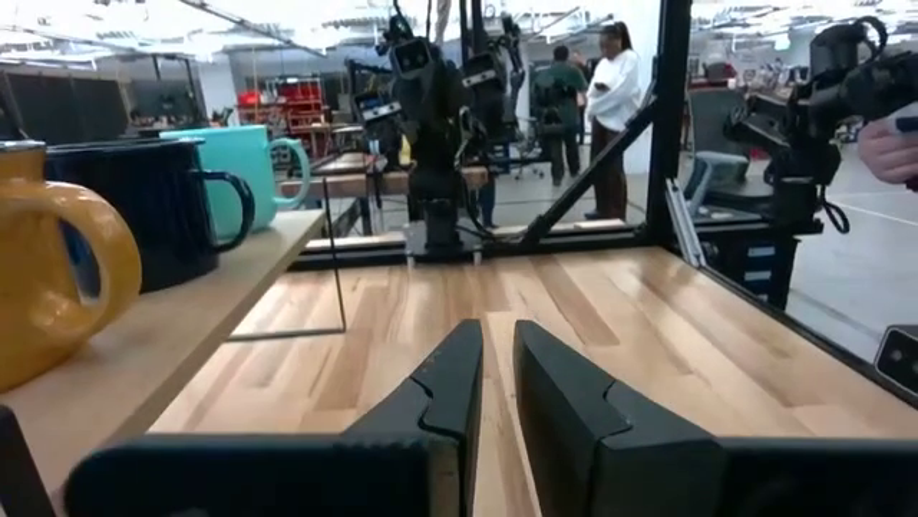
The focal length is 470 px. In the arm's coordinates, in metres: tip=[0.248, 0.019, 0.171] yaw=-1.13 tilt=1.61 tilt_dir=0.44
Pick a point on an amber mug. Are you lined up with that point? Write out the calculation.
Amber mug: pixel (43, 273)
Going straight down, the gripper lands: below the picture
Gap right in the picture ≈ -0.193 m
Gap up in the picture ≈ 0.089 m
Picture right, in the arm's axes = (cos(yaw), sin(yaw)) = (cos(-1.13), sin(-1.13)) = (0.427, -0.904)
Picture up, in the arm's axes = (-sin(yaw), cos(yaw)) = (0.904, 0.427)
Move = gap right × picture right + gap up × picture up = -0.193 × (0.427, -0.904) + 0.089 × (0.904, 0.427) = (-0.002, 0.212) m
Target = tip + move = (0.248, 0.019) + (-0.002, 0.212) = (0.246, 0.231) m
Distance to move = √((-0.002)² + 0.212²) = 0.212 m
Lined up (within 0.02 m)? 0.212 ≥ 0.02, so no
